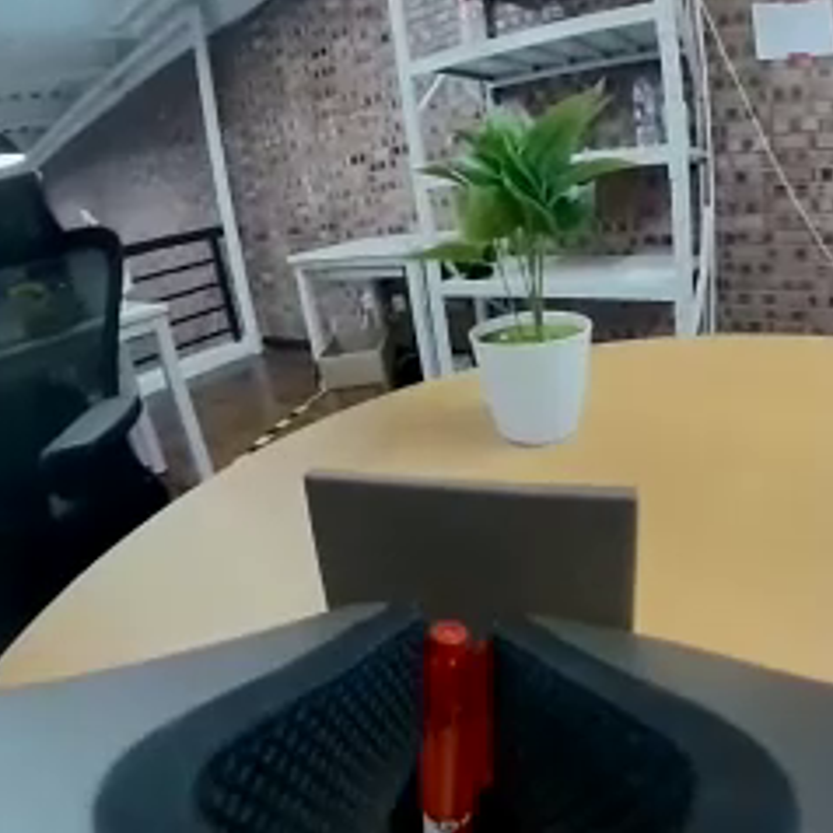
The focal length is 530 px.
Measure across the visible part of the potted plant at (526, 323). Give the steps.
Physical size ≈ 26.8 cm
Endpoints: (526, 117), (526, 442)
Size in the image = 442 - 117 = 325 px
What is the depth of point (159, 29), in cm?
319.3
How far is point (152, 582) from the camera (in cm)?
32.2
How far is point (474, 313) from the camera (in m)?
2.517
